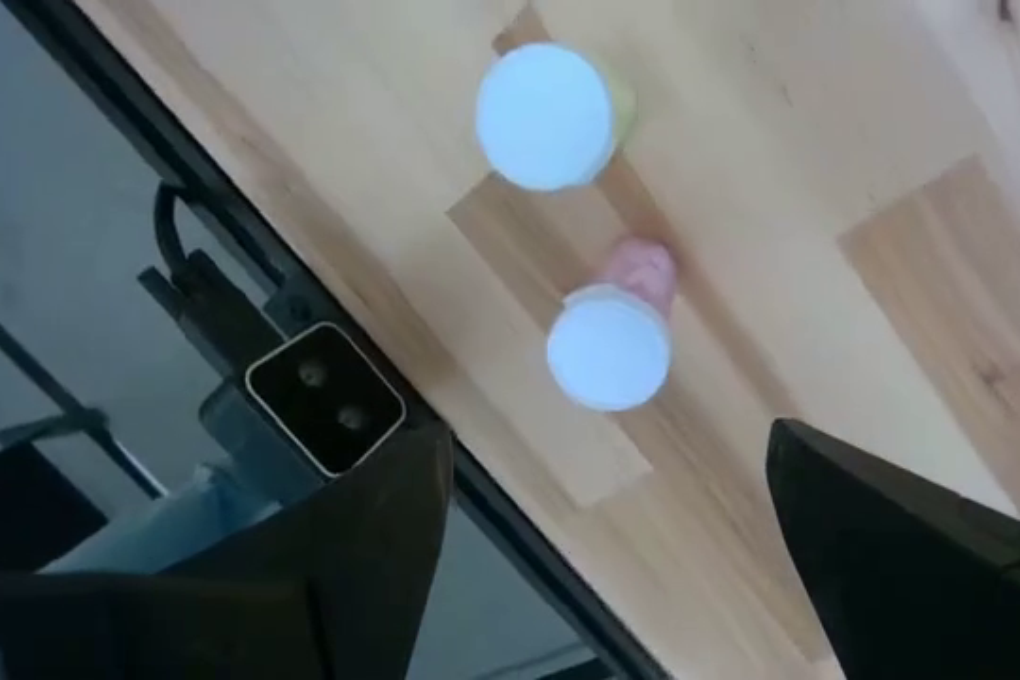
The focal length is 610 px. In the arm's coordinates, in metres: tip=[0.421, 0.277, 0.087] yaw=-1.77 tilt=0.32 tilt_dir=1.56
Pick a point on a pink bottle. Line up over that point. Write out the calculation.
Pink bottle: pixel (609, 350)
Where the gripper would land: (633, 391)
Gap right in the picture: about -0.005 m
Gap up in the picture: about 0.008 m
Picture right, in the arm's axes = (cos(yaw), sin(yaw)) = (cos(-1.77), sin(-1.77)) = (-0.198, -0.980)
Picture up, in the arm's axes = (-sin(yaw), cos(yaw)) = (0.980, -0.198)
Move = gap right * picture right + gap up * picture up = -0.005 * (-0.198, -0.980) + 0.008 * (0.980, -0.198) = (0.009, 0.003) m
Goal = tip + move = (0.421, 0.277) + (0.009, 0.003) = (0.430, 0.280) m
Distance to move = sqrt(0.009^2 + 0.003^2) = 0.009 m
Lined up before moving (within 0.02 m)? 0.009 < 0.02, so yes
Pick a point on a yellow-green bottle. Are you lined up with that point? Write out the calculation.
Yellow-green bottle: pixel (544, 118)
Where the gripper would land: (633, 391)
Gap right in the picture: about -0.019 m
Gap up in the picture: about 0.053 m
Picture right, in the arm's axes = (cos(yaw), sin(yaw)) = (cos(-1.77), sin(-1.77)) = (-0.198, -0.980)
Picture up, in the arm's axes = (-sin(yaw), cos(yaw)) = (0.980, -0.198)
Move = gap right * picture right + gap up * picture up = -0.019 * (-0.198, -0.980) + 0.053 * (0.980, -0.198) = (0.056, 0.008) m
Goal = tip + move = (0.421, 0.277) + (0.056, 0.008) = (0.477, 0.285) m
Distance to move = sqrt(0.056^2 + 0.008^2) = 0.057 m
Lined up (within 0.02 m)? 0.057 >= 0.02, so no
